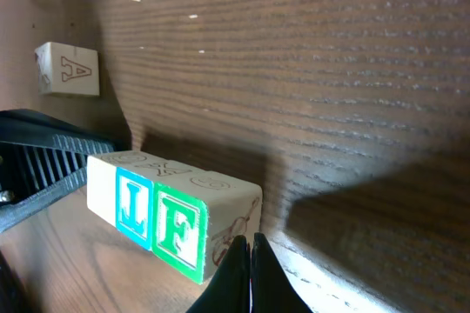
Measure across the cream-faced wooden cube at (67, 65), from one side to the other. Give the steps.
True span ≈ 3.1 cm
Edges: (67, 44), (67, 94)
Apparent span = 94 - 44 = 50 px
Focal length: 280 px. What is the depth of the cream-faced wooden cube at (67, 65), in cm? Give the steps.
Distance from the camera = focal length × true span / apparent span = 280 × 3.1 / 50 = 17.4 cm
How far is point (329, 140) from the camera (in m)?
0.09
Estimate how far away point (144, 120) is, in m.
0.16
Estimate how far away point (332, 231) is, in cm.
9.5
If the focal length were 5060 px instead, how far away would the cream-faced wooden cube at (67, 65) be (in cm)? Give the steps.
Distance from the camera = focal length × true span / apparent span = 5060 × 3.1 / 50 = 313.7 cm
